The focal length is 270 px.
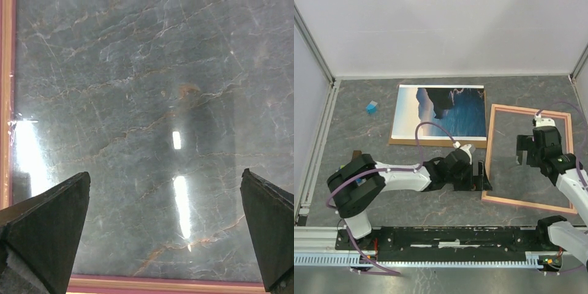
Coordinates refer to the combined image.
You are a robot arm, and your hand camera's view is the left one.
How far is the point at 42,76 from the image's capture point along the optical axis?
0.797 feet

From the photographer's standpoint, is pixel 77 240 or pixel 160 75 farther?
pixel 160 75

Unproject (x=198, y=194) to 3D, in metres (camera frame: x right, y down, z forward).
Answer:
(0.050, 0.046, 0.255)

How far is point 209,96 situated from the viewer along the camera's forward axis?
0.24m

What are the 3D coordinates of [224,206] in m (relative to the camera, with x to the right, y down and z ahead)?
(0.077, 0.059, 0.256)

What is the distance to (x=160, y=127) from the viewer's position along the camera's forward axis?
0.811 feet

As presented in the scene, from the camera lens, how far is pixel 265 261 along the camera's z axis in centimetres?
10.9

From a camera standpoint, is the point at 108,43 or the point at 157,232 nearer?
the point at 108,43

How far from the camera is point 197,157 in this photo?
0.821ft

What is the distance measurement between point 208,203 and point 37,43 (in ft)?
0.70

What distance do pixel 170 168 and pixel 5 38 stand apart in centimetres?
18.3

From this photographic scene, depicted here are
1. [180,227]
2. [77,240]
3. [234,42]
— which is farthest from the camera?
[180,227]

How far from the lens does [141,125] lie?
0.25 m

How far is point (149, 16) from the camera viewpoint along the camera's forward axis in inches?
9.21

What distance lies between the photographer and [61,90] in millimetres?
244

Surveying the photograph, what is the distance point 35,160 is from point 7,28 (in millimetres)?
116

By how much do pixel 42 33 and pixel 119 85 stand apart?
0.08 metres
